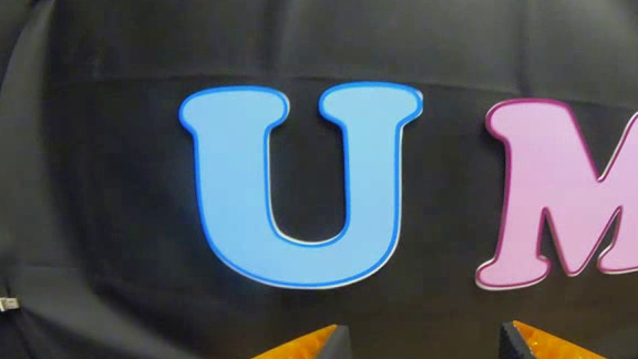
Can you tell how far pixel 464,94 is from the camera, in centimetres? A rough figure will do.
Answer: 41 centimetres
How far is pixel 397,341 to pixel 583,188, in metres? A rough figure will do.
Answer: 0.38 metres
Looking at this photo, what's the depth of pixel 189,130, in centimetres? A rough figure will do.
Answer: 48 centimetres
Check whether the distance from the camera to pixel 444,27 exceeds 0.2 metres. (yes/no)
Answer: Yes
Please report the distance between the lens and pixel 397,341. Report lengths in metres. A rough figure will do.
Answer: 0.48 metres
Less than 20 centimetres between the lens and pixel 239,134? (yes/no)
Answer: No
